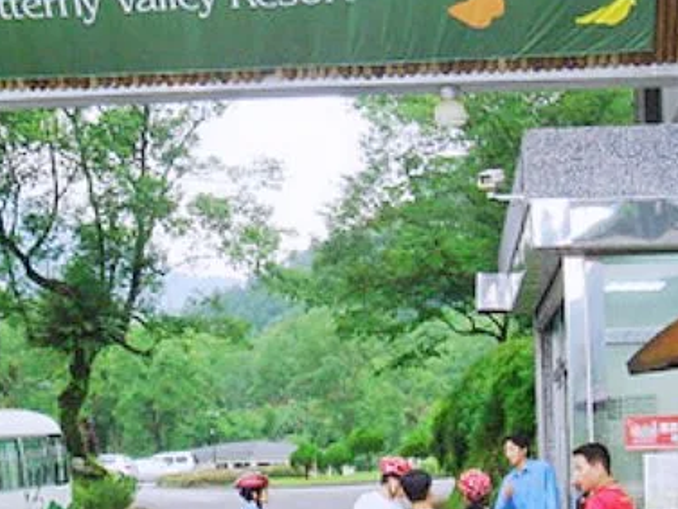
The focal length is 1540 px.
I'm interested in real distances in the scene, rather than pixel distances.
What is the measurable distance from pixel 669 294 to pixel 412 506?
2.98 meters

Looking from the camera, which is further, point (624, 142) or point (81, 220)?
point (81, 220)

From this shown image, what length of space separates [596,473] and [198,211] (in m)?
30.4

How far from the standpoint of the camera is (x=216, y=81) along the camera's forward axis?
1376 centimetres

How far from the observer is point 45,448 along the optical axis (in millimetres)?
25528

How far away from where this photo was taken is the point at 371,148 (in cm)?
2965

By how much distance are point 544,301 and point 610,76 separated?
214 cm

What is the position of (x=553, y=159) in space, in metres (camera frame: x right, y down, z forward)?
(1.50, -0.67, 10.97)

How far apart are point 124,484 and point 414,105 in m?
14.7

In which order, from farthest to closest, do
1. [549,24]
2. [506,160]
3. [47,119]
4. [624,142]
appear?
[47,119] > [506,160] > [549,24] > [624,142]

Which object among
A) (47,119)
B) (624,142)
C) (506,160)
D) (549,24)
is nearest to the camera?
(624,142)

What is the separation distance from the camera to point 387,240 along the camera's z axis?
94.6 feet

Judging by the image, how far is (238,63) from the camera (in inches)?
538

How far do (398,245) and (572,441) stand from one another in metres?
16.4

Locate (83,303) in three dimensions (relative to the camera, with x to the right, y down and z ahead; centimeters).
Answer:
(-604, 115, 3626)

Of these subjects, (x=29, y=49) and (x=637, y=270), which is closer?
(x=637, y=270)

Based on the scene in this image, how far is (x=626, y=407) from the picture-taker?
442 inches

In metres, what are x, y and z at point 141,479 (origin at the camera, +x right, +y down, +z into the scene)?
(-8.70, 9.89, 67.59)

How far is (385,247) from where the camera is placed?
28772mm

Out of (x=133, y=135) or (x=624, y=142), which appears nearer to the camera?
(x=624, y=142)

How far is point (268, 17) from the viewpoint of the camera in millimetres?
13380

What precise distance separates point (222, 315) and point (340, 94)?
2720 cm

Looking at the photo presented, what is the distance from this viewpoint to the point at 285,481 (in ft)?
206
